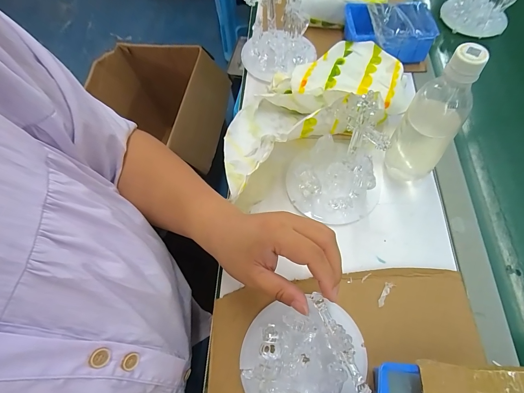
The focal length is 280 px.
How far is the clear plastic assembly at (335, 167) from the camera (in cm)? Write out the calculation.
Edges: (349, 95), (348, 223)
Actual size ≈ 15.8 cm
Size in the image = √((349 − 348)² + (223 − 95)²) = 128 px
Depth = focal length × actual size ÷ size in the image = 280 × 15.8 ÷ 128 = 34.6 cm
